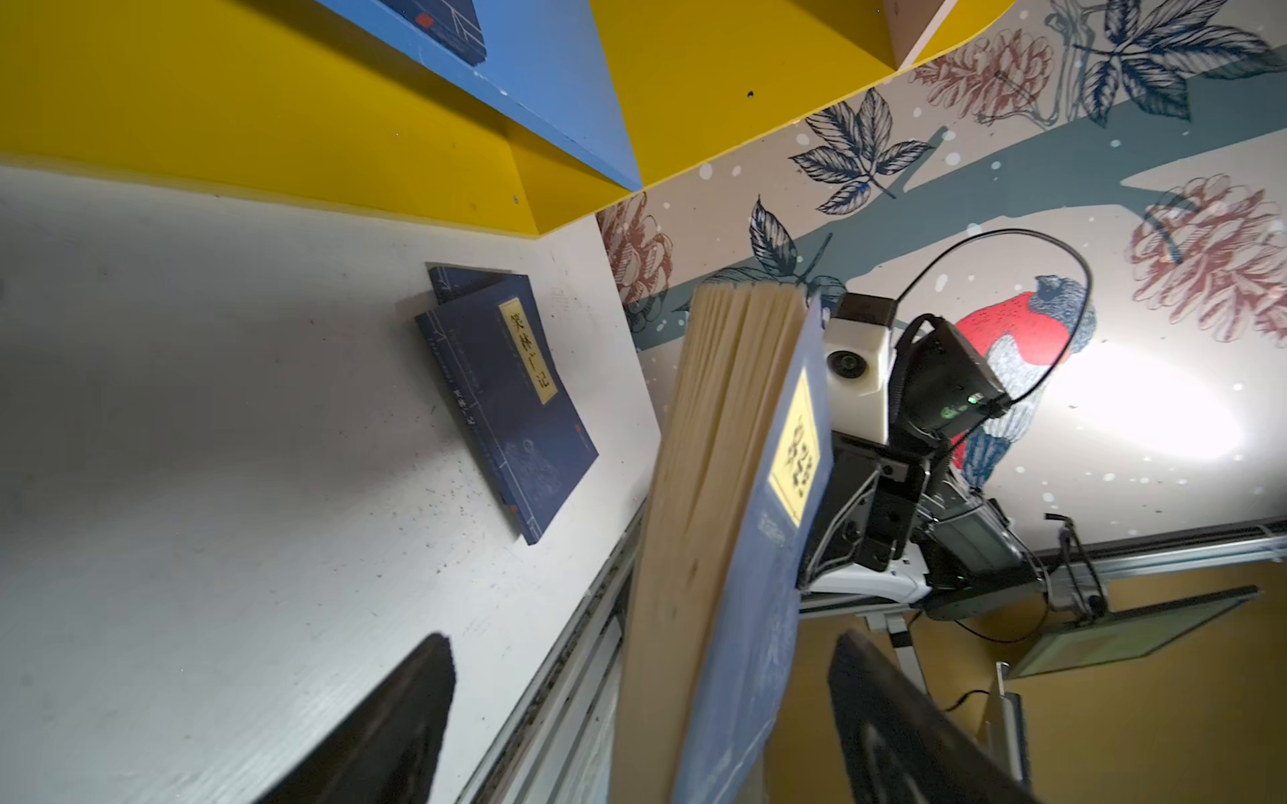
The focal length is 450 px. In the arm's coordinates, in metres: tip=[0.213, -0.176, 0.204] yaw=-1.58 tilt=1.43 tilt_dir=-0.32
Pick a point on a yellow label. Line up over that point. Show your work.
Yellow label: at (516, 319)
Where the gripper would land: (118, 739)
Gap right in the image ~ 0.092 m
Gap up in the image ~ 0.306 m
Image right, in the arm's axes = (cos(yaw), sin(yaw)) = (cos(-1.58), sin(-1.58)) = (-0.009, -1.000)
Image up, in the arm's axes = (-sin(yaw), cos(yaw)) = (1.000, -0.009)
Move = gap right * image right + gap up * image up = 0.092 * (-0.009, -1.000) + 0.306 * (1.000, -0.009) = (0.305, -0.095) m
Target = tip + move = (0.213, -0.176) + (0.305, -0.095) = (0.518, -0.271) m
Length of the move = sqrt(0.305**2 + (-0.095)**2) = 0.319 m
Lined up before moving (within 0.02 m)? 0.319 >= 0.02, so no
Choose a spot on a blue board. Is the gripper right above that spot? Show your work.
Blue board: at (543, 76)
Where the gripper would land: (118, 739)
Gap right in the image ~ -0.048 m (measured in the arm's xy plane; from this camera angle, the point appears right of the landing spot)
Gap up in the image ~ 0.306 m
Image right, in the arm's axes = (cos(yaw), sin(yaw)) = (cos(-1.58), sin(-1.58)) = (-0.009, -1.000)
Image up, in the arm's axes = (-sin(yaw), cos(yaw)) = (1.000, -0.009)
Move = gap right * image right + gap up * image up = -0.048 * (-0.009, -1.000) + 0.306 * (1.000, -0.009) = (0.306, 0.045) m
Target = tip + move = (0.213, -0.176) + (0.306, 0.045) = (0.519, -0.131) m
Length of the move = sqrt(0.306**2 + 0.045**2) = 0.309 m
Lined up (within 0.02 m)? 0.309 >= 0.02, so no
